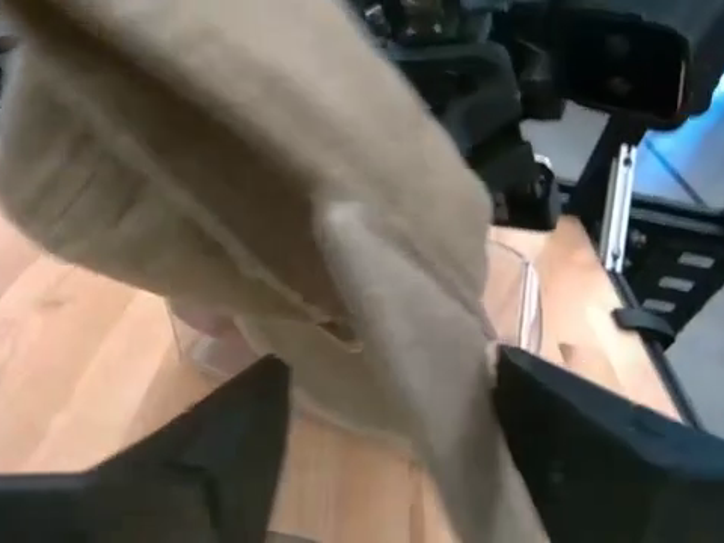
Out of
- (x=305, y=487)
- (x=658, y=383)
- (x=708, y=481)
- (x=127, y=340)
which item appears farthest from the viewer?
(x=658, y=383)

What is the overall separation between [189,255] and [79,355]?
294 millimetres

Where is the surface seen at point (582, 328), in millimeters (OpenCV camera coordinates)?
(218, 56, 490)

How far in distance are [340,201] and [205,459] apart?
51 millimetres

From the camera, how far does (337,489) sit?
31.0cm

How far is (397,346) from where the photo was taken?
0.093 meters

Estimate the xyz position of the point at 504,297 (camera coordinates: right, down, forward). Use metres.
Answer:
(0.142, 0.026, 0.493)

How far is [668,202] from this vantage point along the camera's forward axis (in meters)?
0.735

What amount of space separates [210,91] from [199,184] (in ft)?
0.076

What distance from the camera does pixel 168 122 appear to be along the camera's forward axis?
93 millimetres

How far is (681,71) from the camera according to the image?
15.8 cm

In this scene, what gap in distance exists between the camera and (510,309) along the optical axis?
480mm

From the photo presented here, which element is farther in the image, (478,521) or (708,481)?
(478,521)

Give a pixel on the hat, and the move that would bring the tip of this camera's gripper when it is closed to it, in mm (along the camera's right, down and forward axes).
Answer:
(249,227), offset (-30, -30, -6)

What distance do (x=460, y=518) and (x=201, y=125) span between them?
9.6cm

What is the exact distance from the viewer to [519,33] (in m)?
0.181

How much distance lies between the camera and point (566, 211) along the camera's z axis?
2.234 ft

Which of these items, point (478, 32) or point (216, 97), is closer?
point (216, 97)
